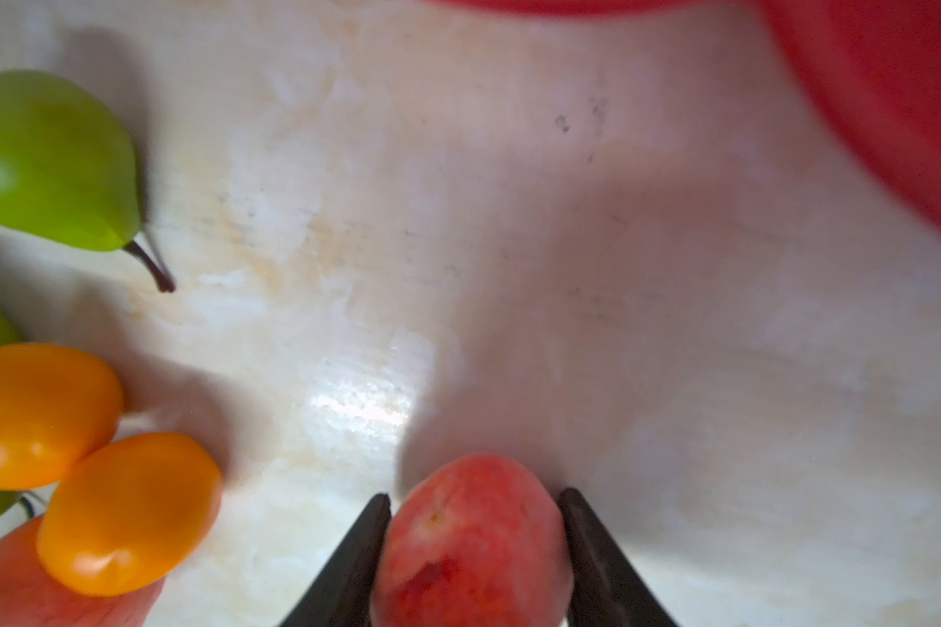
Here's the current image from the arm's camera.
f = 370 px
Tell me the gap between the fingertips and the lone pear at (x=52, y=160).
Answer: About 113 millimeters
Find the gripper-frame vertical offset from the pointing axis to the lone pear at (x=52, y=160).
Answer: Up by 79 millimeters
